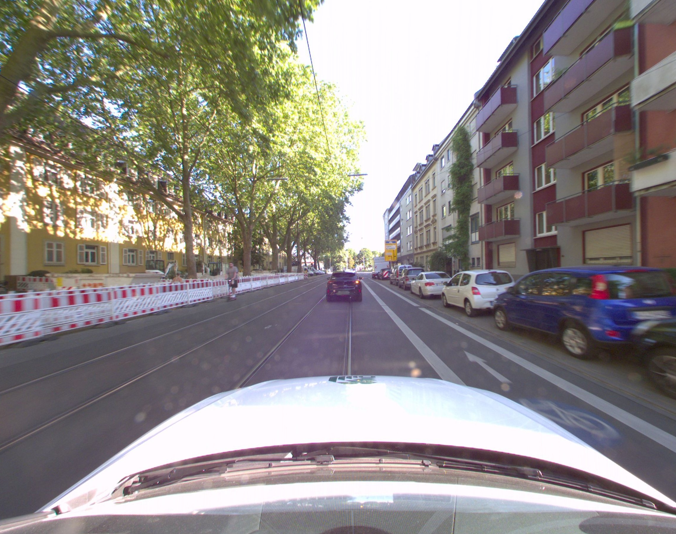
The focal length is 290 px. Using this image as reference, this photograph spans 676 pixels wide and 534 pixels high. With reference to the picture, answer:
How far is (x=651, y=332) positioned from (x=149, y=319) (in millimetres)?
12064

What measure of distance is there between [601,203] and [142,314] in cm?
1793

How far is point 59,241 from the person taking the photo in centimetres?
2264

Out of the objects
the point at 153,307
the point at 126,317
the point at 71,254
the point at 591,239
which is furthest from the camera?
the point at 71,254

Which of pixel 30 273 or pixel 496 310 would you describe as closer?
pixel 496 310

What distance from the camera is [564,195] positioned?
14.1 m

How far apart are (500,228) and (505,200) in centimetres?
280

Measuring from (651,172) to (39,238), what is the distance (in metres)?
33.4

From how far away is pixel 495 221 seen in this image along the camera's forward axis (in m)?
21.0

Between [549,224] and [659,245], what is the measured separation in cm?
459

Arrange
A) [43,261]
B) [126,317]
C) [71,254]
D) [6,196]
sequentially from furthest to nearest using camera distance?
[71,254] > [43,261] > [6,196] > [126,317]

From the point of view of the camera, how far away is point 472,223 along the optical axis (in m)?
24.4

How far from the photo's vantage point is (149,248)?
106ft

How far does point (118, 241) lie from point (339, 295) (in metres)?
26.1

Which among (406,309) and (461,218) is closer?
(406,309)

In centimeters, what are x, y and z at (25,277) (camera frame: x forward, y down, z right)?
(1949, 66, -2024)

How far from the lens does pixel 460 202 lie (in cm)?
2514

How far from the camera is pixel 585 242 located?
1289 centimetres

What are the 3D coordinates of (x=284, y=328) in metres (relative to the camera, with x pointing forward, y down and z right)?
(7.42, 1.56, -1.34)

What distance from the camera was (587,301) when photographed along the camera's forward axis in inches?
177

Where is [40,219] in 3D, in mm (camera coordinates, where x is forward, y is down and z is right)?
(21374, -3390, -21206)

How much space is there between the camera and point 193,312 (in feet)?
35.4

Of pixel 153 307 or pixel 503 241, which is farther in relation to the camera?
pixel 503 241
